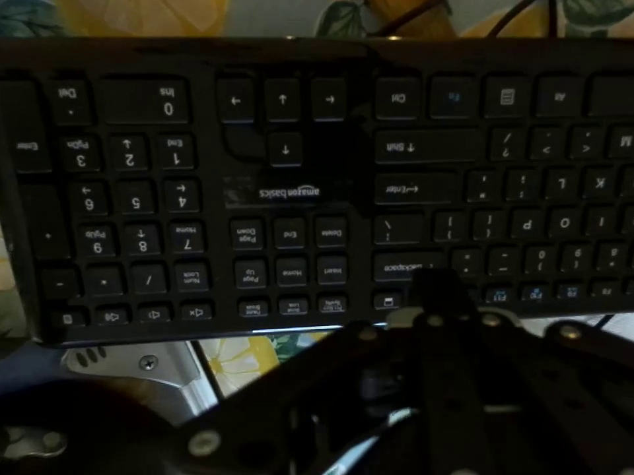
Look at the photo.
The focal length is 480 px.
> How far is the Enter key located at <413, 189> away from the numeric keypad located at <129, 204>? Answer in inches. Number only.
4.9
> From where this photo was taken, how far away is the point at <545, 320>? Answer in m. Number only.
0.265
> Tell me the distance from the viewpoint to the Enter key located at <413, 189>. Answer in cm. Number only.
22.0
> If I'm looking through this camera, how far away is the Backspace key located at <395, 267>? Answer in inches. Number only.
9.2
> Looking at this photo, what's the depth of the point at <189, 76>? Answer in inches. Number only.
7.9
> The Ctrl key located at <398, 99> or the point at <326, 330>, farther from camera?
point at <326, 330>
